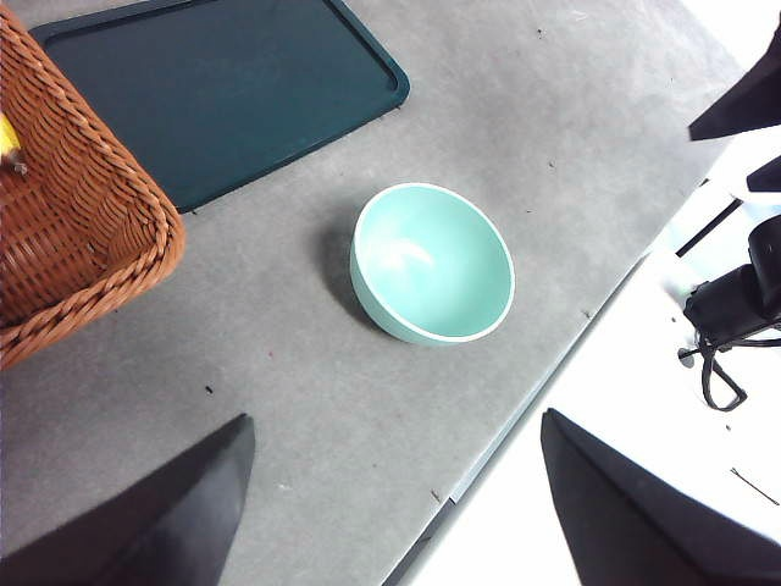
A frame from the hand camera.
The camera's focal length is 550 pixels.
Give the straight-line distance between the long yellow banana at pixel (12,155) and the tool tip. No need to be exact.

29 centimetres

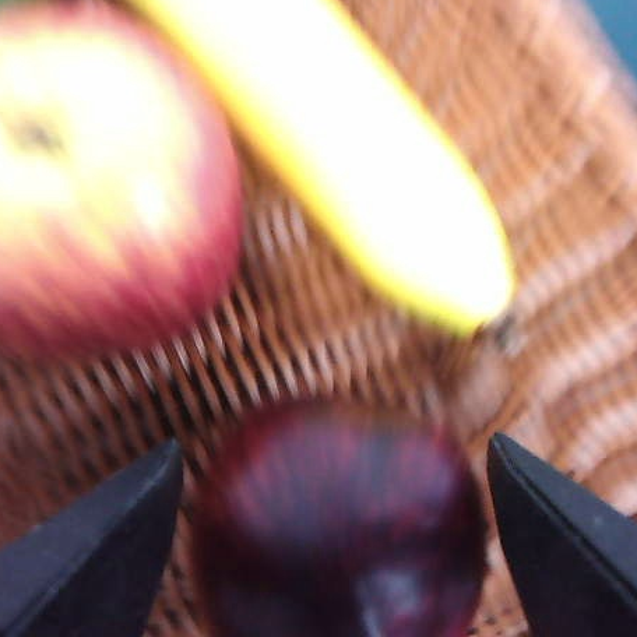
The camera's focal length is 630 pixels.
Give the straight-line distance between the basket at pixel (626,365) and the tool tip. No need to be exact.

8 centimetres

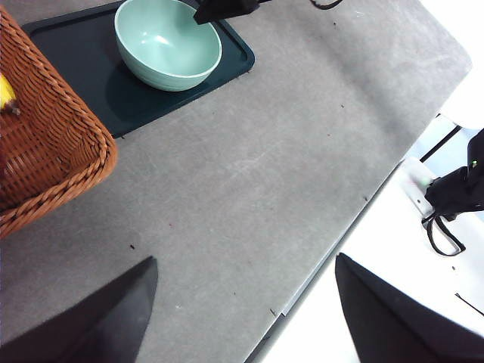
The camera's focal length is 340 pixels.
Give the straight-line distance between the dark tray at pixel (78,41) and the tool tip. No need to be exact.

40 centimetres

